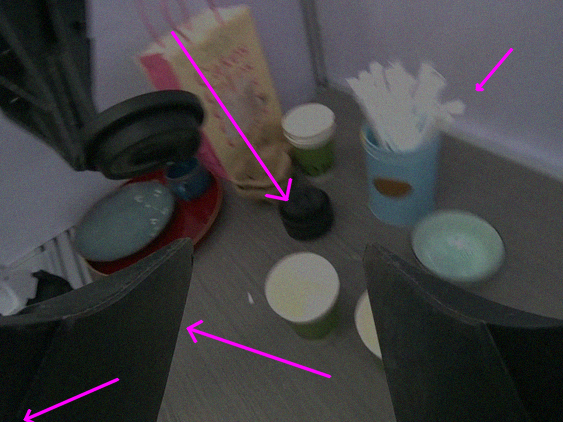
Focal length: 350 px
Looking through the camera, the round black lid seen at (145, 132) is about 19.6 cm away.
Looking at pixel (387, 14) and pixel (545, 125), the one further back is pixel (387, 14).
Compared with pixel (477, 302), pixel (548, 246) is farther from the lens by 39.2 cm.
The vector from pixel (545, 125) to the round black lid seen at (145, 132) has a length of 62.6 cm.
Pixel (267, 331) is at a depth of 49.6 cm.
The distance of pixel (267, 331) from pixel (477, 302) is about 44.6 cm.
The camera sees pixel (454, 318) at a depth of 7.2 cm.
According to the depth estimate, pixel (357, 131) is 74.4 cm from the camera.
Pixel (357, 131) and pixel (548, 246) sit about 40.6 cm from each other.
